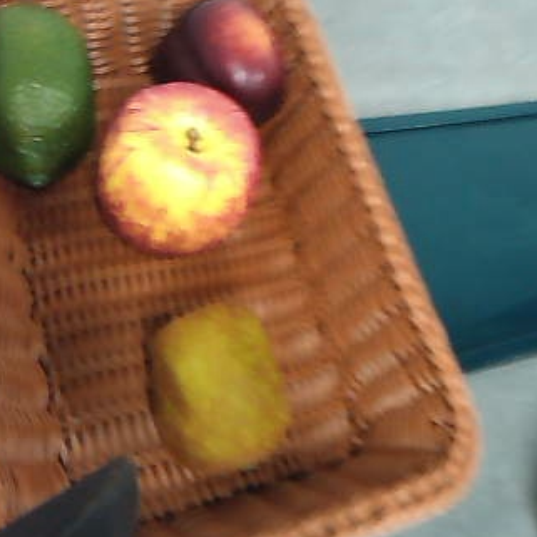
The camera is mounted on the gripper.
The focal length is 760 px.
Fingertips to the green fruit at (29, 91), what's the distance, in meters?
0.270 meters.
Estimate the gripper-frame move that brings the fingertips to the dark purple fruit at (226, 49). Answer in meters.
Left: 0.066 meters, then up: 0.053 meters, then forward: 0.266 meters.
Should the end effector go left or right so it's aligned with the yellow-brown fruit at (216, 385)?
Left.
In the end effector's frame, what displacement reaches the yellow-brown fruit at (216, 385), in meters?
Left: 0.061 meters, then down: 0.069 meters, then forward: 0.163 meters.
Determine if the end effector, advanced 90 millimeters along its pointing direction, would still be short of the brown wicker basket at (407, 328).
Yes.
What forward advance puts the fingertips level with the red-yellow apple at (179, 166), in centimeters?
20.7 centimeters.
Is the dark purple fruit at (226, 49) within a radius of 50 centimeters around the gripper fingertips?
Yes.
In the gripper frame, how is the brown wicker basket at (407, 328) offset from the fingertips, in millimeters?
Right: 17 millimeters, then down: 65 millimeters, then forward: 212 millimeters.
